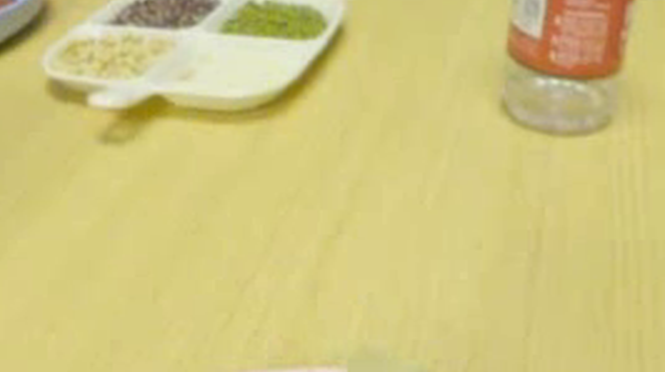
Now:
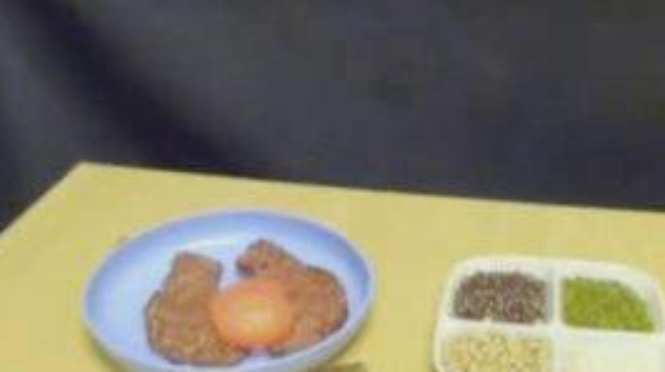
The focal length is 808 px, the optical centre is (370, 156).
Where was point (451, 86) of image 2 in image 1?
out of view
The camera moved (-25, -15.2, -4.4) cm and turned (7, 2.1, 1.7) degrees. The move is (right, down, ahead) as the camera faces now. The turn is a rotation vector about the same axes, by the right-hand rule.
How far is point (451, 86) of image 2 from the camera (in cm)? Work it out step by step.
Same point in image 1: out of view, so can't triangulate
Depth by eye: about 79.2 cm
